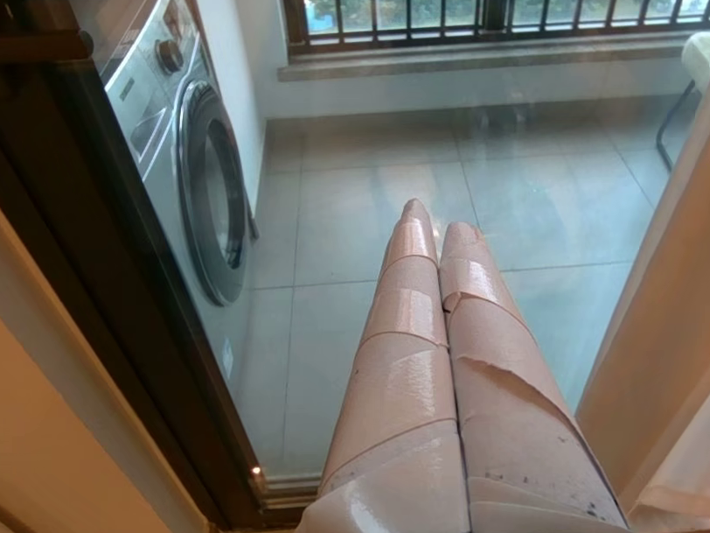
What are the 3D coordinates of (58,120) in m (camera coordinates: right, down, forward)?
(-0.253, -0.124, 0.505)

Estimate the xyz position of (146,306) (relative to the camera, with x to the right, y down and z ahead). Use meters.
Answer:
(-0.237, 0.047, 0.659)

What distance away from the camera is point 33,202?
556 mm

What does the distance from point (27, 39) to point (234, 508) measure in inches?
33.64

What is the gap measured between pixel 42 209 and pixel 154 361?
0.239 metres

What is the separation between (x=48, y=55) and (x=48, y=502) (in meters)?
0.655

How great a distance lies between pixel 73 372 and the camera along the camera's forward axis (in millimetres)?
660

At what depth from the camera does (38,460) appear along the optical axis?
2.387 feet

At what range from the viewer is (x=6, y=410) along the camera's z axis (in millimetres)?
653

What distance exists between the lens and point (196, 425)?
0.822 metres

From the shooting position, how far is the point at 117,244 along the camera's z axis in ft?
1.965

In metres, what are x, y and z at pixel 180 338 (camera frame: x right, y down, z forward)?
(-0.214, 0.090, 0.707)

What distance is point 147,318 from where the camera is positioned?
67.0 cm

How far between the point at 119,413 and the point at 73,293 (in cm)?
20.8

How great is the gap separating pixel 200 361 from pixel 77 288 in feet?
0.610

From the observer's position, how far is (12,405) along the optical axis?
0.647 m

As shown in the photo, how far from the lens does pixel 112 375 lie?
0.728m

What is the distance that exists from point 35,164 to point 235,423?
0.504 m
